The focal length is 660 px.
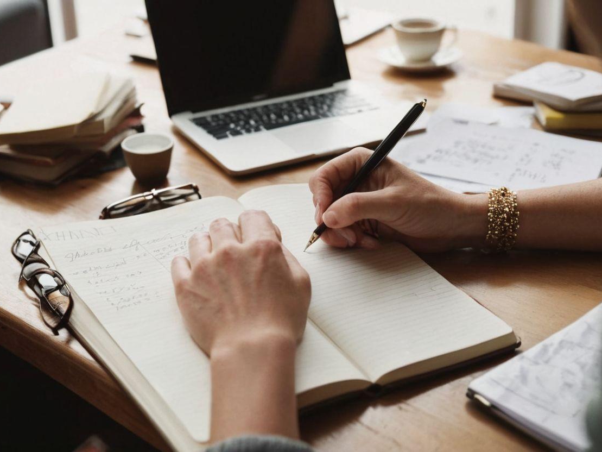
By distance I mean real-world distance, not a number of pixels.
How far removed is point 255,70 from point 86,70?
0.45 meters

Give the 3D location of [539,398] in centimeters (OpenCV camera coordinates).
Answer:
(22, 16, 61)

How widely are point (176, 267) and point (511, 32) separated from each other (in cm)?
242

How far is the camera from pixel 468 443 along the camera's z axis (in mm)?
594

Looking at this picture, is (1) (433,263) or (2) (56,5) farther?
(2) (56,5)

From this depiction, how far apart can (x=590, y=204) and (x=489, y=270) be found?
6.8 inches

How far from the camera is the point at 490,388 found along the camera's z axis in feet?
2.04

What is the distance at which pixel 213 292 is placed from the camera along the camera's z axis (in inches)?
27.2

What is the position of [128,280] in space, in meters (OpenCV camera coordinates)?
(-0.20, 0.06, 0.77)

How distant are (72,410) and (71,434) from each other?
47 mm

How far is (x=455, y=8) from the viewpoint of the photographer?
10.1 feet

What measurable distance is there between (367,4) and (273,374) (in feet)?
9.80

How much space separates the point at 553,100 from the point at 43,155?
93 centimetres

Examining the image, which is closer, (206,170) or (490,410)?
(490,410)

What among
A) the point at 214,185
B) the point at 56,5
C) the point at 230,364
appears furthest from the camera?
the point at 56,5

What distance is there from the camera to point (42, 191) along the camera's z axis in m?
1.07

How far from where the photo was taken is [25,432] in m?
1.34

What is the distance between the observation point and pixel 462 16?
121 inches

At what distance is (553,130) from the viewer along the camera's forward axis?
1239 mm

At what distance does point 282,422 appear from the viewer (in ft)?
1.87

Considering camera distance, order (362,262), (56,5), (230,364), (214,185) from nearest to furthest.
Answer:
(230,364) < (362,262) < (214,185) < (56,5)

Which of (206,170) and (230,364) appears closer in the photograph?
(230,364)

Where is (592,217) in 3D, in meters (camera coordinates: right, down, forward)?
(0.39, -0.01, 0.88)
